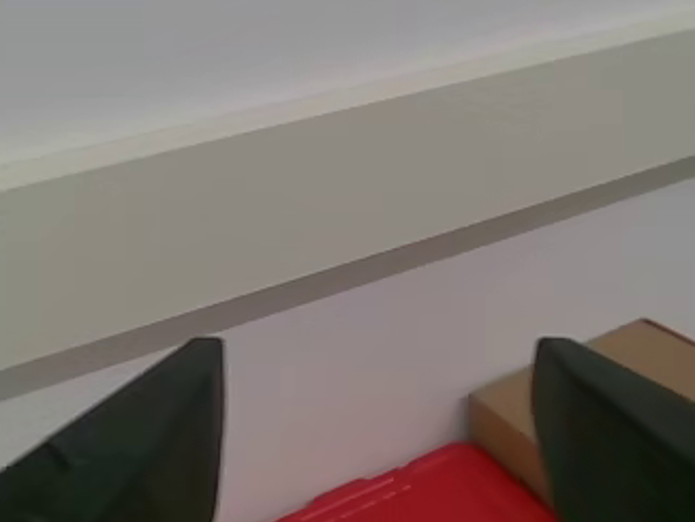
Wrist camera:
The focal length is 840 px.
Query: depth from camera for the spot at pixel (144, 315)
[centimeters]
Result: 53.7 cm
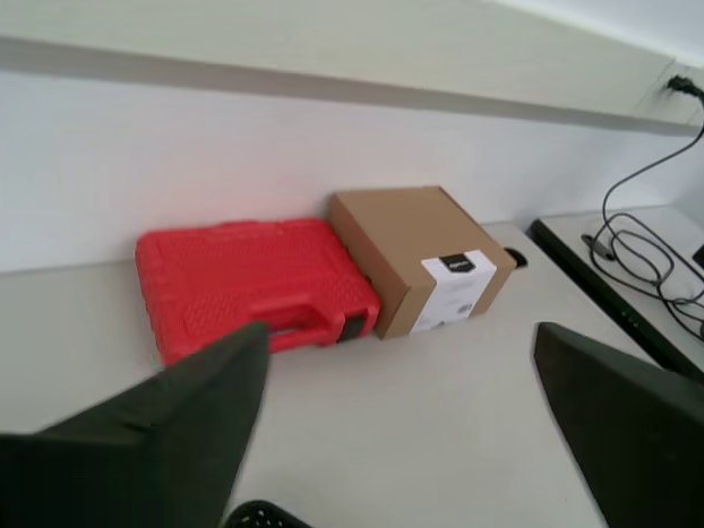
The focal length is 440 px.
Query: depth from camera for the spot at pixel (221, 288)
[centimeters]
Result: 51.6 cm
